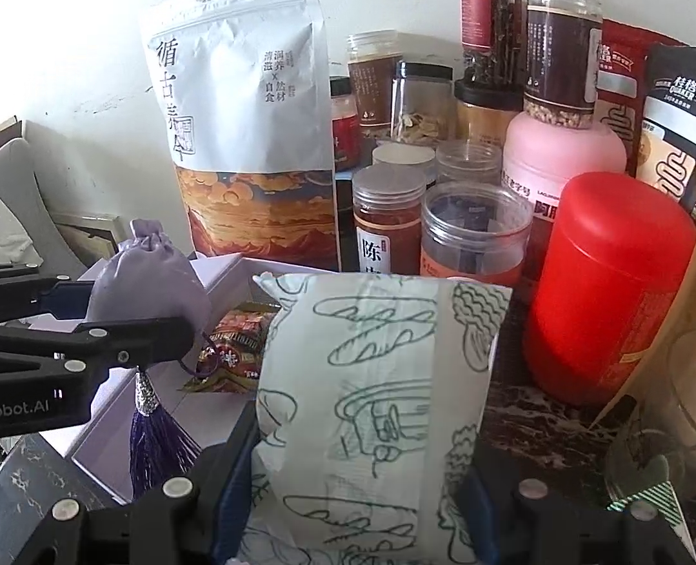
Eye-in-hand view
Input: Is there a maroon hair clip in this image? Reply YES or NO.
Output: NO
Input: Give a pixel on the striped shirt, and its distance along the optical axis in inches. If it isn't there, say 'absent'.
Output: absent
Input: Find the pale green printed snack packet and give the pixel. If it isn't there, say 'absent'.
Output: (375,401)
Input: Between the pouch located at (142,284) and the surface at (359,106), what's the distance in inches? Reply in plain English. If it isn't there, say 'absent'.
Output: From the pouch located at (142,284) to the surface at (359,106) it is 13.0 inches.
